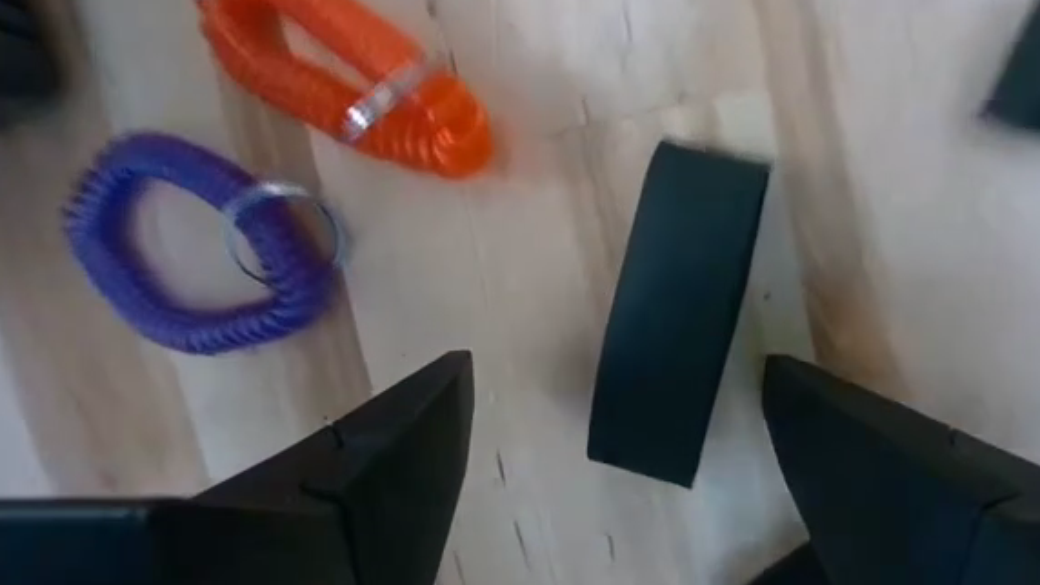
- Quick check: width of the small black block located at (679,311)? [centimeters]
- 2.1 cm
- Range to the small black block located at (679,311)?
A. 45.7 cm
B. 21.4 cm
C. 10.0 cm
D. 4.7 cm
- C
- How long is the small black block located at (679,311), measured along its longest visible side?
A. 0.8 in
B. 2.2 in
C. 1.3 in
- B
